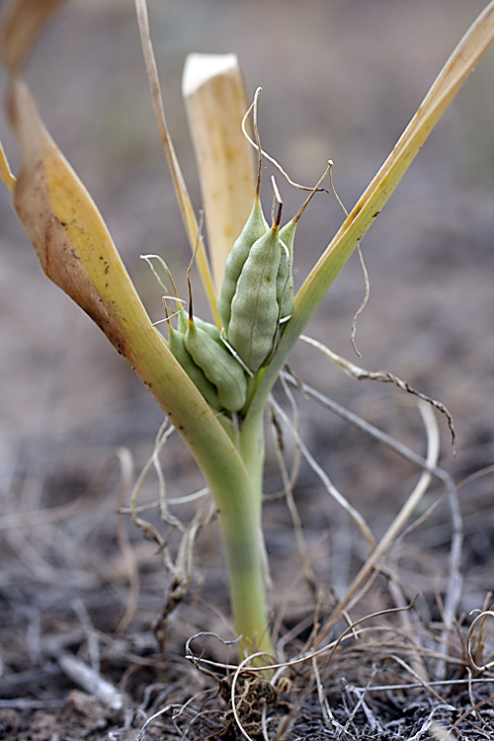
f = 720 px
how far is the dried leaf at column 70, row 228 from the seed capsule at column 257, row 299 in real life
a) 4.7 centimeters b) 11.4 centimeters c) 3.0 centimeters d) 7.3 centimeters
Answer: c
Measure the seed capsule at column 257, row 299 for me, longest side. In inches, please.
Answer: 1.0 inches.
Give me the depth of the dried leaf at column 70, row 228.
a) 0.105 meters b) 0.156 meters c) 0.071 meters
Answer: a
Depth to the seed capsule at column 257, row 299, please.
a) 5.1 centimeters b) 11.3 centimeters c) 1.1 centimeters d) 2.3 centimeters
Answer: b
